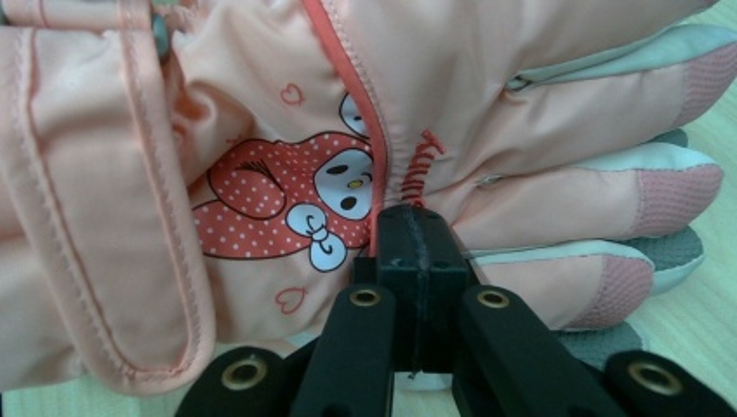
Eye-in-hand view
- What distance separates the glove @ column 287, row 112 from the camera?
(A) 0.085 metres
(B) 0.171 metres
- (A)
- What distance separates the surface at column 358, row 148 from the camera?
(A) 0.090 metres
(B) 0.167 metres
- (A)
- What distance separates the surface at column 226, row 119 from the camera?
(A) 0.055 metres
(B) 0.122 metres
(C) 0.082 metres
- (C)
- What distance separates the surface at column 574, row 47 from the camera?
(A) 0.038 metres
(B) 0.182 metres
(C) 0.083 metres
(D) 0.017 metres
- (C)
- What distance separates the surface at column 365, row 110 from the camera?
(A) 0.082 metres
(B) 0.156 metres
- (A)
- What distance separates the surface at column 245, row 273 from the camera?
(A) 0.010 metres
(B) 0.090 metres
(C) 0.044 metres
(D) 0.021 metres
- (B)
